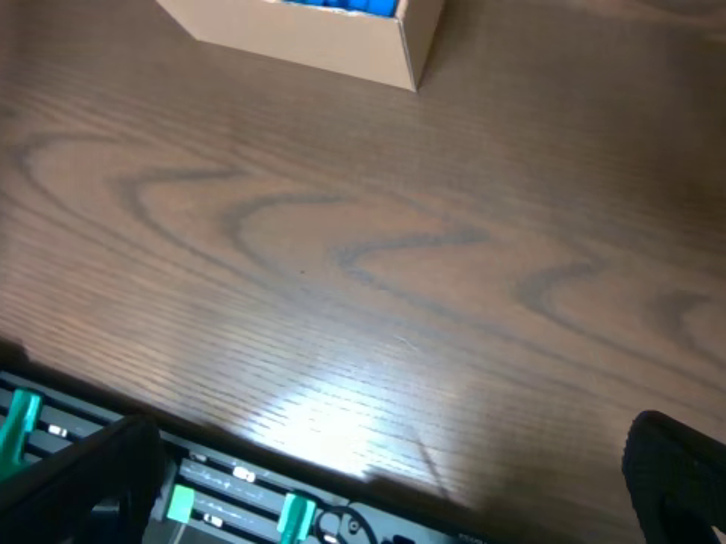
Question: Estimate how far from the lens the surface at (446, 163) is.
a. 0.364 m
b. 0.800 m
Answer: a

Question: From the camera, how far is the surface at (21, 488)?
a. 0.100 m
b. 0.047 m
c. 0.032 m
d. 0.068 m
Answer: d

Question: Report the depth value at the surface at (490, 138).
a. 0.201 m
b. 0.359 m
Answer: b

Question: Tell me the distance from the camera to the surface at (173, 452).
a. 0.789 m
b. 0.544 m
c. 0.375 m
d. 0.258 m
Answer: c

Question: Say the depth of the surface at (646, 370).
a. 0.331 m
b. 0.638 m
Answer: a

